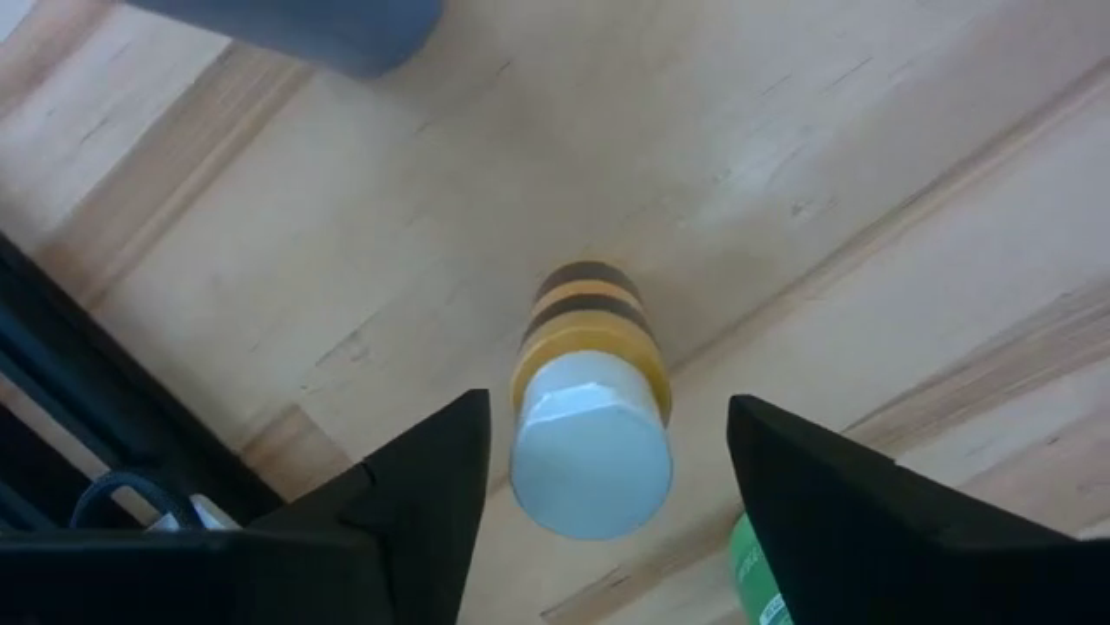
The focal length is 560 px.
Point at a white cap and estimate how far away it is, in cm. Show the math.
Position in the image: (592, 452)
Edge pixels: (577, 536), (613, 356)
Span in pixels = sqrt((613 - 577)^2 + (536 - 356)^2) = 184 px
Physical span ≈ 3.2 cm
Distance = focal length * physical span / span in pixels = 560 * 3.2 / 184 = 9.7 cm
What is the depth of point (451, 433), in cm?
8.6
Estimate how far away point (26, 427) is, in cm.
20.2
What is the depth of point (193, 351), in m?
0.20
